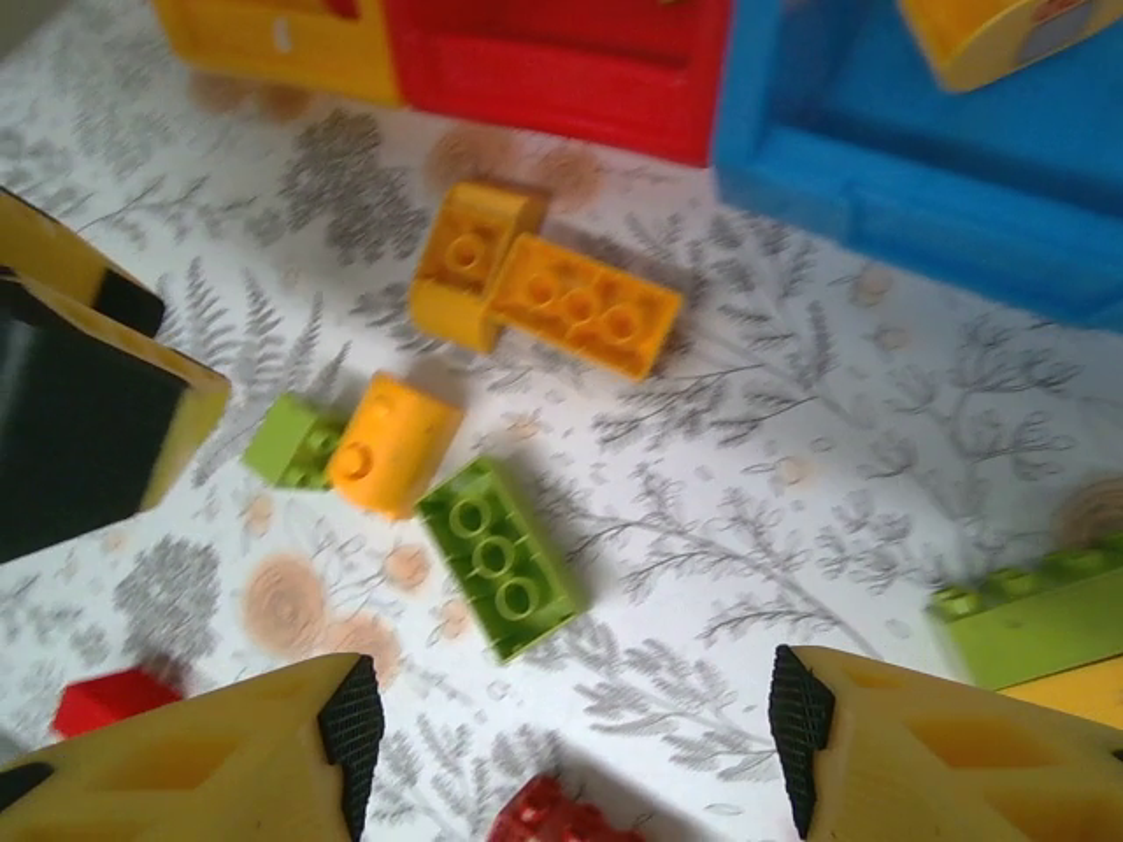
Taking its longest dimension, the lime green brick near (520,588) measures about 63 mm.
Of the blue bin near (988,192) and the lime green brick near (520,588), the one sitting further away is the lime green brick.
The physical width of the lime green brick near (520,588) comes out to 34 mm.
